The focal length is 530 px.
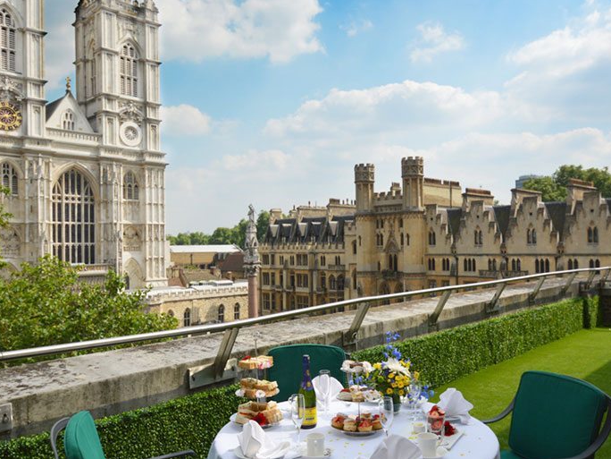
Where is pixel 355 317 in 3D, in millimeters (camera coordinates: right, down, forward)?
(726, 1284, 7690)

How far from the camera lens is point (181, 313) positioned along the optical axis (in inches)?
1929

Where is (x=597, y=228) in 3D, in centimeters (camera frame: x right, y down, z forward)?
(2021, -4, 3661)

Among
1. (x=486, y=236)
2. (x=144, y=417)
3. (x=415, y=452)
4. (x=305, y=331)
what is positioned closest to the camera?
(x=415, y=452)

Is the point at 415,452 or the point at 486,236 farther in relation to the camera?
the point at 486,236

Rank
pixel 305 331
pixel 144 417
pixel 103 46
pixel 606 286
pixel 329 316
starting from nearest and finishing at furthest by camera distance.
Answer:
pixel 144 417, pixel 305 331, pixel 329 316, pixel 606 286, pixel 103 46

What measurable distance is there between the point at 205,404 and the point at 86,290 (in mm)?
14454

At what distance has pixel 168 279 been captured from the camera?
6390 centimetres

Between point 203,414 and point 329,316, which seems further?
point 329,316

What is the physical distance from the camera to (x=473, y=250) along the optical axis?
4446cm

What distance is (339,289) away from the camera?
55.3 m

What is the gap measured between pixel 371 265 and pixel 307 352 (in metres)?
46.0

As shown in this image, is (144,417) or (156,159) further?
(156,159)

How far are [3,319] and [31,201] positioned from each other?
36.9 m

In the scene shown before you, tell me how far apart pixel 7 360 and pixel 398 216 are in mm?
46932

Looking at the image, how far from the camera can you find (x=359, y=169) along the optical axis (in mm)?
51325

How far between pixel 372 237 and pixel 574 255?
18.7 metres

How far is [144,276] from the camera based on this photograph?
54244 millimetres

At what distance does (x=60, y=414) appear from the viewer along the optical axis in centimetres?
470

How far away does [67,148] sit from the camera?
51.1m

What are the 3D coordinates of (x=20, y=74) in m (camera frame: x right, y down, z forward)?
(-26.07, -14.14, 48.71)

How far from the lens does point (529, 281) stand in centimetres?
1716

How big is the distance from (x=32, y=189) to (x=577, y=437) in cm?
5118
